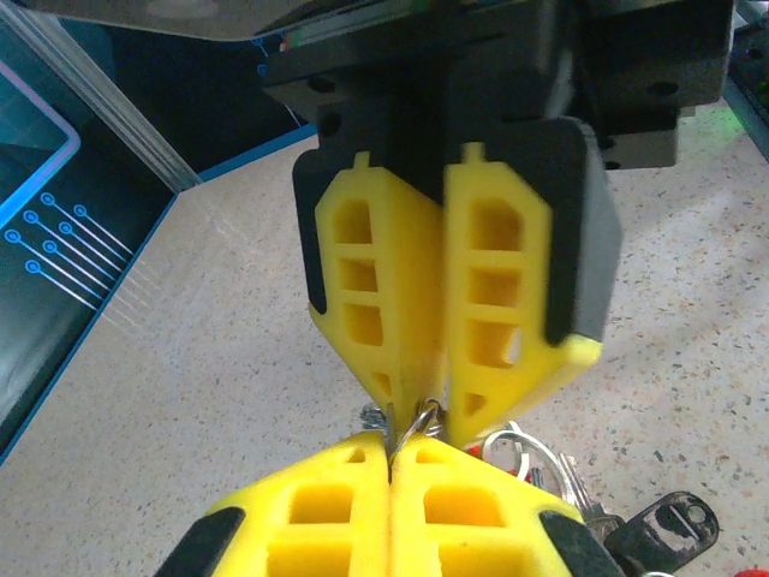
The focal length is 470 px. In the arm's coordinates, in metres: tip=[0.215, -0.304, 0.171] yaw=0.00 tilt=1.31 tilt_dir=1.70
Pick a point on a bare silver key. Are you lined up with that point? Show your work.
Bare silver key: at (598, 522)
Where the gripper would land if lowered straight down: below the image
Error right in the image ≈ 0.023 m
Error up in the image ≈ 0.032 m
Image right, in the arm's axes = (cos(yaw), sin(yaw)) = (cos(0.00), sin(0.00)) = (1.000, 0.000)
Image up, in the arm's axes = (-sin(yaw), cos(yaw)) = (0.000, 1.000)
Move = error right · image right + error up · image up = 0.023 · (1.000, 0.000) + 0.032 · (0.000, 1.000) = (0.023, 0.032) m
Goal = tip + move = (0.215, -0.304) + (0.023, 0.032) = (0.238, -0.272) m
Distance to move = √(0.023² + 0.032²) = 0.039 m
Lined up (within 0.02 m)? 0.039 ≥ 0.02, so no
